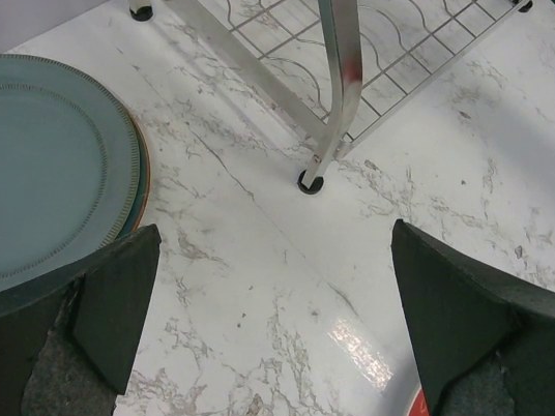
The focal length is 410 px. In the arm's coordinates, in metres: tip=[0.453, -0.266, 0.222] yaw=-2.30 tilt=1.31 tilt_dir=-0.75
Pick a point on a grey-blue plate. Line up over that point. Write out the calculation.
Grey-blue plate: pixel (40, 148)
Where the gripper would land: (252, 310)
Offset right in the image ≈ -0.183 m
Offset up in the image ≈ 0.124 m
Image right, in the arm's axes = (cos(yaw), sin(yaw)) = (cos(-2.30), sin(-2.30)) = (-0.666, -0.746)
Image up, in the arm's axes = (-sin(yaw), cos(yaw)) = (0.746, -0.666)
Move = offset right * image right + offset up * image up = -0.183 * (-0.666, -0.746) + 0.124 * (0.746, -0.666) = (0.214, 0.054) m
Target = tip + move = (0.453, -0.266) + (0.214, 0.054) = (0.667, -0.212) m
Length of the move = sqrt(0.214^2 + 0.054^2) = 0.221 m
Lined up already (within 0.02 m)? 0.221 >= 0.02, so no
